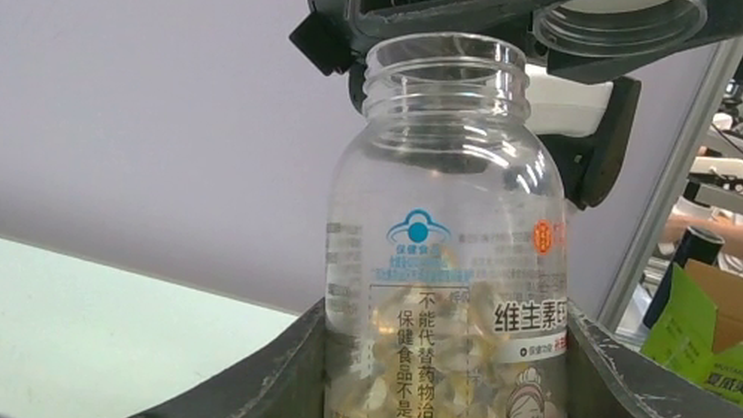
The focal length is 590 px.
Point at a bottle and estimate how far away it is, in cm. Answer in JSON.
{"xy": [443, 311], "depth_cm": 10.4}
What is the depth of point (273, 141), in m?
0.81
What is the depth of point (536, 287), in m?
0.11
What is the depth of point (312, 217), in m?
0.85
